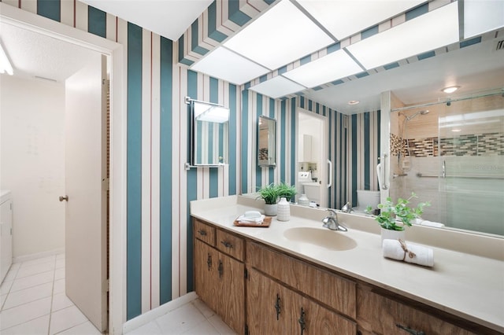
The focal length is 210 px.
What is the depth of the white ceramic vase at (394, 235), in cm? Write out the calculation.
Edge pixels: (380, 235), (404, 235)
True span: about 12.3 cm
Apparent span = 404 - 380 = 24 px
Distance = focal length * true span / apparent span = 210 * 12.3 / 24 = 107.6 cm
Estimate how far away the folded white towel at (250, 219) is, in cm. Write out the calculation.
Edge pixels: (236, 219), (264, 219)
True span: about 20.7 cm
Apparent span = 264 - 236 = 28 px
Distance = focal length * true span / apparent span = 210 * 20.7 / 28 = 155.2 cm
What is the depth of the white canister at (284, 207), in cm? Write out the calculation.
Edge pixels: (284, 197), (283, 221)
True span: about 19.2 cm
Apparent span = sqrt((284 - 283)^2 + (221 - 197)^2) = 24 px
Distance = focal length * true span / apparent span = 210 * 19.2 / 24 = 168.0 cm
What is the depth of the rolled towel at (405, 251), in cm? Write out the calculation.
Edge pixels: (382, 246), (433, 258)
True span: about 23.3 cm
Apparent span = sqrt((433 - 382)^2 + (258 - 246)^2) = 52 px
Distance = focal length * true span / apparent span = 210 * 23.3 / 52 = 94.1 cm
